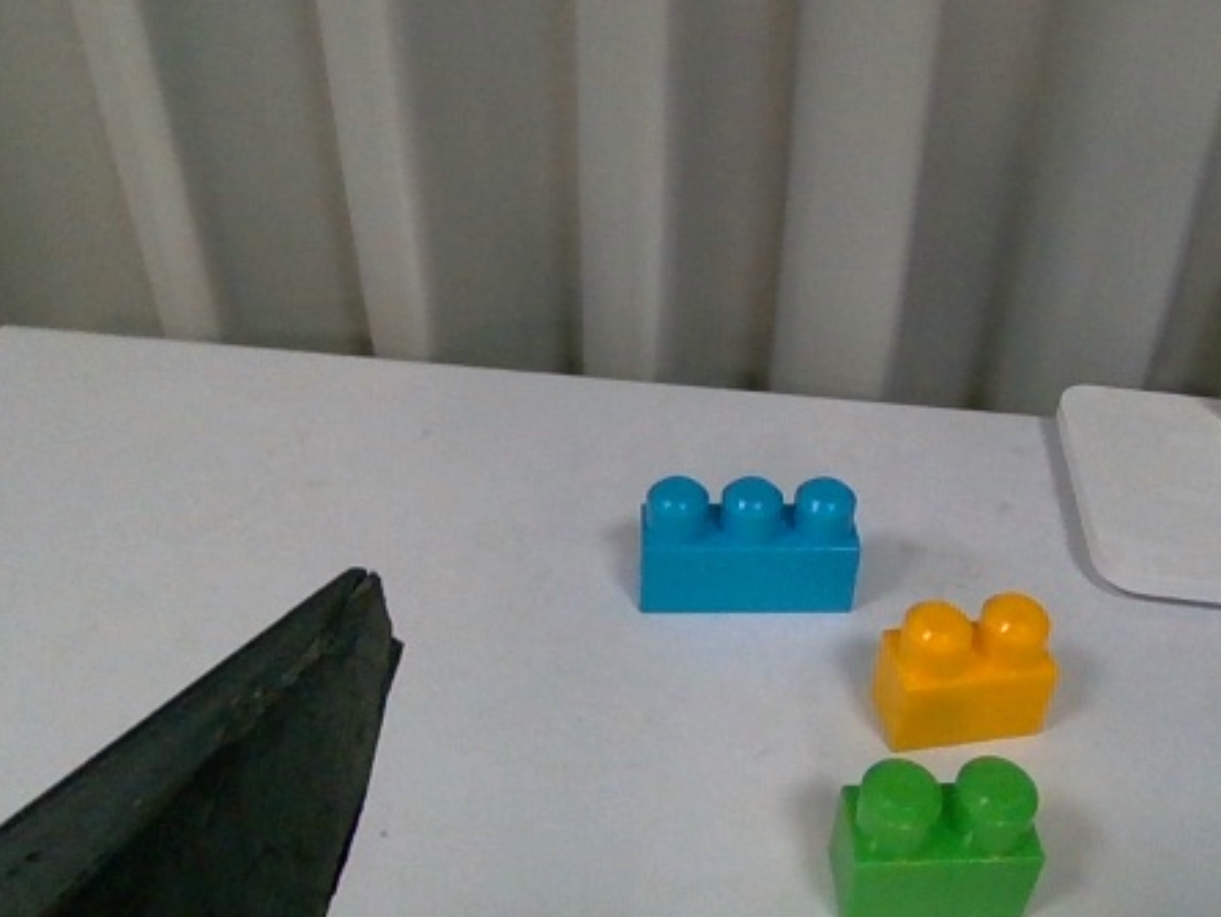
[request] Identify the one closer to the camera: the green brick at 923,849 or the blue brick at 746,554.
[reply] The green brick.
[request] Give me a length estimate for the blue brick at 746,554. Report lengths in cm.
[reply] Approximately 9.5 centimetres.
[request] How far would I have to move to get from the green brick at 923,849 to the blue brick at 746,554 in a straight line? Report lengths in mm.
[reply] Approximately 157 millimetres.
